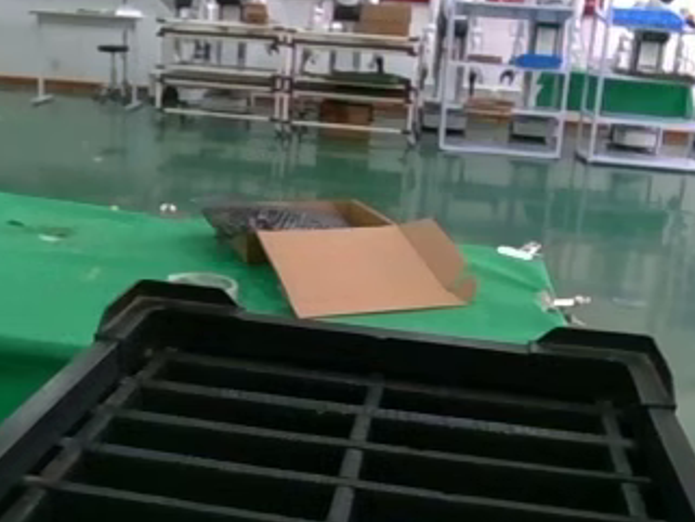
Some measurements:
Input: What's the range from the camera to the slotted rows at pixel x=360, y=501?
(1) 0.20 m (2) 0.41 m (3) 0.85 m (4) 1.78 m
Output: 2
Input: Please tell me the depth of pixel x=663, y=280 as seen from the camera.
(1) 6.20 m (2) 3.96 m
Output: 2
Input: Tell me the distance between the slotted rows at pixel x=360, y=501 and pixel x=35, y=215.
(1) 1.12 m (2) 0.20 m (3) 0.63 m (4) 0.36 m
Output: 1
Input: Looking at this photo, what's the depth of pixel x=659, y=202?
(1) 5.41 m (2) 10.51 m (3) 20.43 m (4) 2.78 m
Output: 1
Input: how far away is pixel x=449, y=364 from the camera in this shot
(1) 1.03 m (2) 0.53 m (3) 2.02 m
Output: 2
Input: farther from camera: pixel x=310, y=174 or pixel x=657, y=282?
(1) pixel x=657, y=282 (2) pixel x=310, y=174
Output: 2
